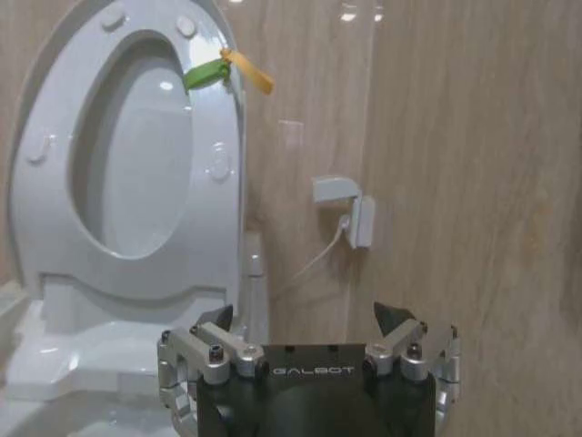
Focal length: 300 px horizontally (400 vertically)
### Under 16 inches from the camera, the spot at pixel x=557, y=398? (yes/no)
Yes

### what's the real distance the spot at pixel x=120, y=229 to the spot at pixel x=516, y=313
Roughly is fine.
24 inches

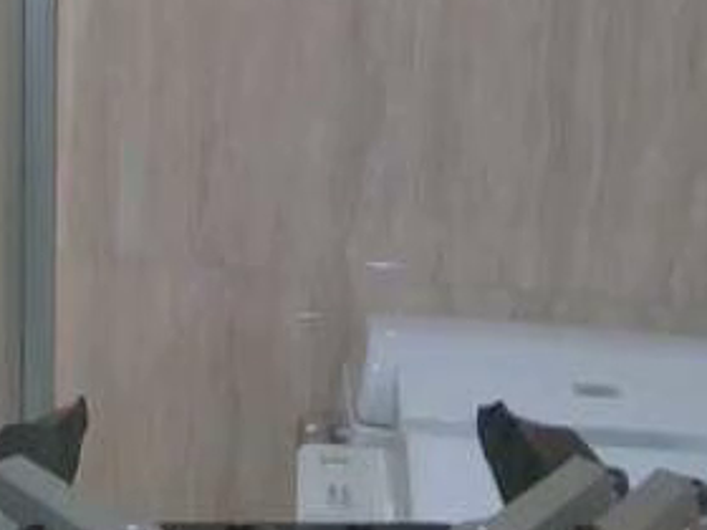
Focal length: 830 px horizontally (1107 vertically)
### Under 77 inches from the camera, the spot at pixel x=347, y=483? (yes/no)
Yes

### what's the real distance the spot at pixel x=680, y=127 to the spot at pixel x=215, y=3
Roughly is fine.
23 inches

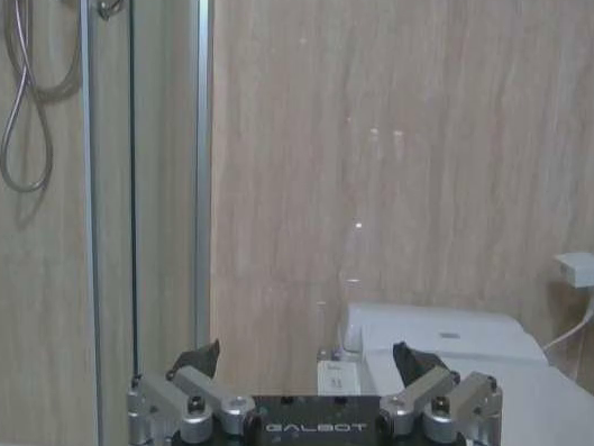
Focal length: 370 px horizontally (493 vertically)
### Under 86 inches from the camera, the spot at pixel x=572, y=118? (yes/no)
Yes

### what's the real distance the spot at pixel x=572, y=118 to the spot at pixel x=266, y=197
Roughly is fine.
32 inches

